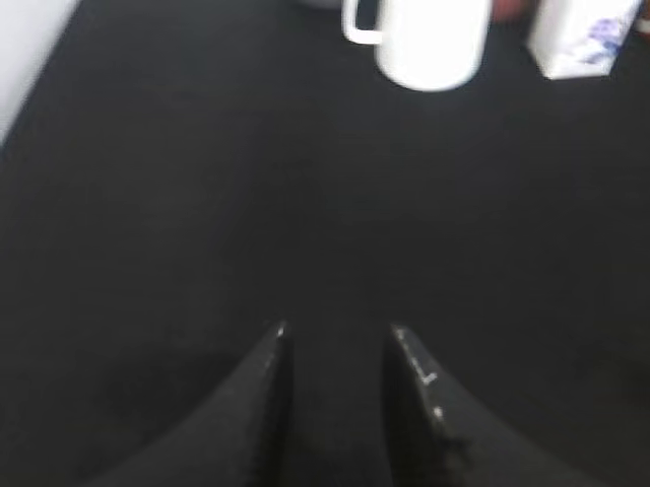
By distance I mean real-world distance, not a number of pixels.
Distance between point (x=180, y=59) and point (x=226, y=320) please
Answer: 0.275 m.
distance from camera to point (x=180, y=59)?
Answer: 0.464 m.
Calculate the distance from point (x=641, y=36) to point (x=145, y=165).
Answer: 0.467 m.
